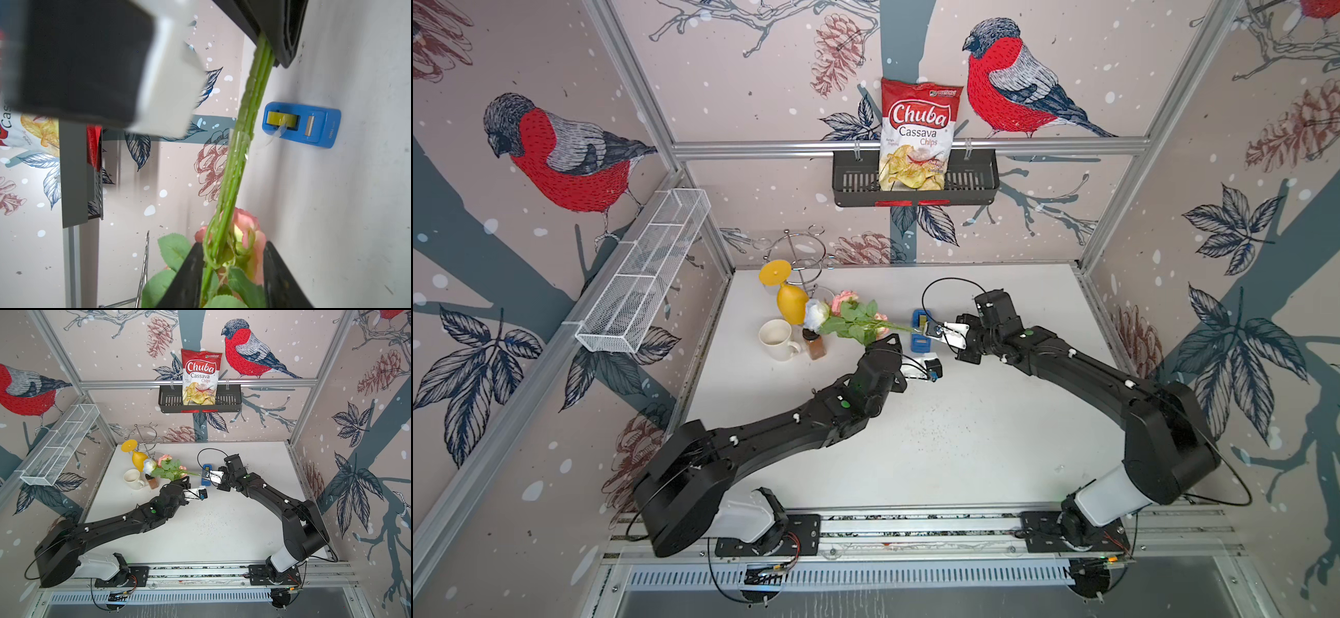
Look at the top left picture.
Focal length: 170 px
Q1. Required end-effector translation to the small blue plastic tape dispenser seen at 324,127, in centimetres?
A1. right by 12.4 / up by 0.9 / forward by 15.6

